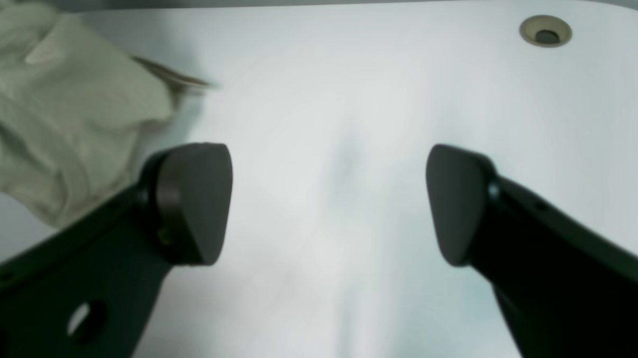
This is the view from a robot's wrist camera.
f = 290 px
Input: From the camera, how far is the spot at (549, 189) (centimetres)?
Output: 29.9 centimetres
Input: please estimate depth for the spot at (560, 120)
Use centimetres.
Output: 32.9 centimetres
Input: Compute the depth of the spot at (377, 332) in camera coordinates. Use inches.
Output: 10.7 inches
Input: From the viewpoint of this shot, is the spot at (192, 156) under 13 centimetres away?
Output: Yes
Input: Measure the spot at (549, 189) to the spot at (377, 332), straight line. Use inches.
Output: 9.2 inches
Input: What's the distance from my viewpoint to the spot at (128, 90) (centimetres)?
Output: 37.6 centimetres
